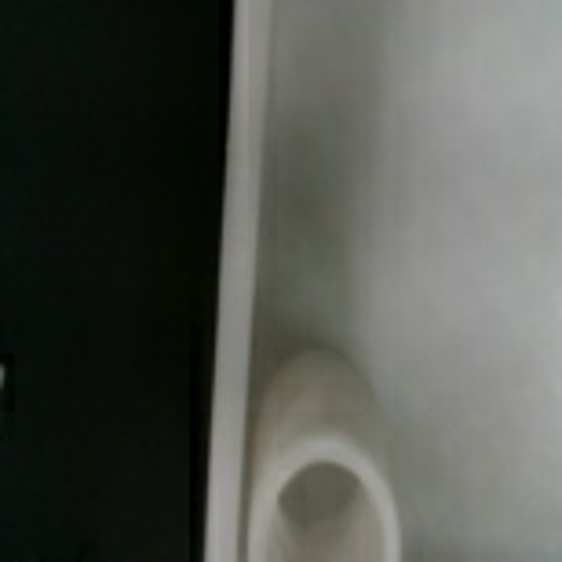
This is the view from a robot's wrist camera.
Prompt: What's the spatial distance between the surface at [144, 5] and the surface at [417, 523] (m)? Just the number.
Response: 0.10

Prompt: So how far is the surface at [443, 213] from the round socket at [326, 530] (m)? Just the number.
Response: 0.06

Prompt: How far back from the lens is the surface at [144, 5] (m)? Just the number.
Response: 0.13

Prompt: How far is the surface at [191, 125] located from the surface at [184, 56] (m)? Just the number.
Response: 0.01

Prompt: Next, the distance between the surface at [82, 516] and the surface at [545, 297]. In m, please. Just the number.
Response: 0.13

